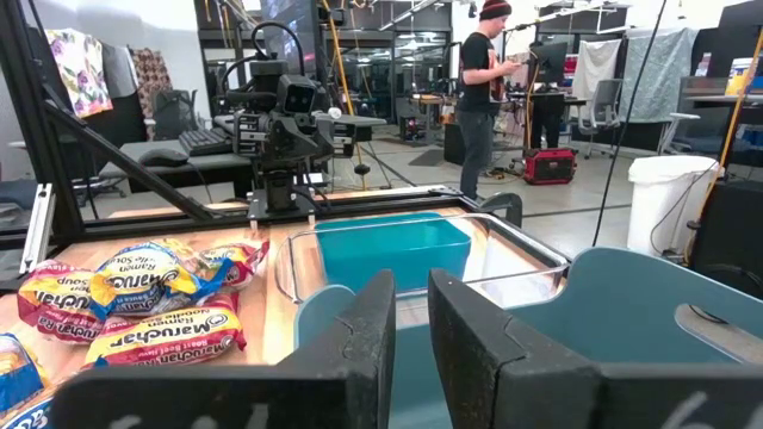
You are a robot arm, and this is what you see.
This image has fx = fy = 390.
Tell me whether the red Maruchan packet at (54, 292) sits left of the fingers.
yes
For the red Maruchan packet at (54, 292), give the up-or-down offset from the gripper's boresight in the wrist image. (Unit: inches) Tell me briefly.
Approximately 5.7 in down.
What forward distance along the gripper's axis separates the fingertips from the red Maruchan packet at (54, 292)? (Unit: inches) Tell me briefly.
8.9 in ahead.
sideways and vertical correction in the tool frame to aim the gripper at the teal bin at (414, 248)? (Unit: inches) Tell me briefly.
Go 1.2 in right and 5.7 in down.
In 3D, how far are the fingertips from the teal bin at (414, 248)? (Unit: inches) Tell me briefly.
14.1 in.
